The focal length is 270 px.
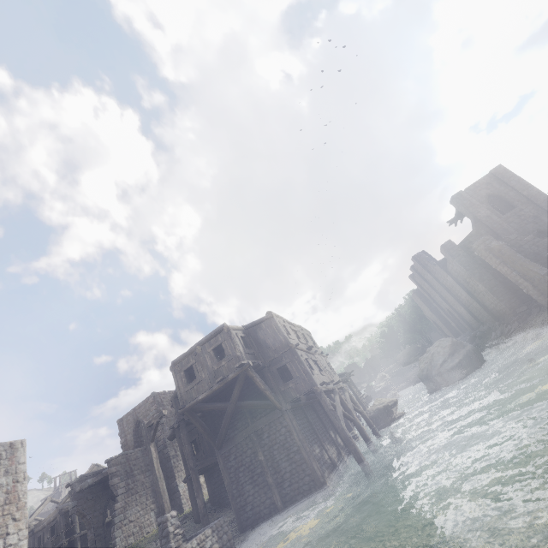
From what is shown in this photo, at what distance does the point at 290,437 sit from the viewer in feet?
49.7

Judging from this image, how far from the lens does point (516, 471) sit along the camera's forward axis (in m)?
7.00

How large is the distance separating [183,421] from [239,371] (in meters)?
6.80

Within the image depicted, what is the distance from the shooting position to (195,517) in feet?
59.4

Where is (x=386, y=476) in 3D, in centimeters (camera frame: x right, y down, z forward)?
(500, 898, 1216)

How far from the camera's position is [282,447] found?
15.2m

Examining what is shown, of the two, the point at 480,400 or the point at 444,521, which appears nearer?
the point at 444,521

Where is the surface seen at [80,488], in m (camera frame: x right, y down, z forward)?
(-15.73, 17.39, 22.22)

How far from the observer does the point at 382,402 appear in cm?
2695

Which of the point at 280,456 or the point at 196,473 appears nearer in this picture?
the point at 280,456

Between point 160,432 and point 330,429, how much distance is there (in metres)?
17.3

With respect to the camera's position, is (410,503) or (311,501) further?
(311,501)

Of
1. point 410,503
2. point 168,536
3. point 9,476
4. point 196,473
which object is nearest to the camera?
point 410,503

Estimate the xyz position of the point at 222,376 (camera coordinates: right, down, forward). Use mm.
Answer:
(-2899, 5727, 15336)

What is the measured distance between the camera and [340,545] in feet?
27.2

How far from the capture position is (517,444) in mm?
8305

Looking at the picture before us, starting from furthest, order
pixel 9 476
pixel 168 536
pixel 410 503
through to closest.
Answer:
1. pixel 9 476
2. pixel 168 536
3. pixel 410 503

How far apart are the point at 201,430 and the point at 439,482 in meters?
12.4

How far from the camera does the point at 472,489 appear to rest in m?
7.42

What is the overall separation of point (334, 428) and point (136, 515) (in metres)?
17.2

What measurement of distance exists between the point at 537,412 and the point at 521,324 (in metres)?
19.3

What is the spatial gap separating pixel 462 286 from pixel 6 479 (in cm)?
3960

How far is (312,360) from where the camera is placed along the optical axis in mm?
19516
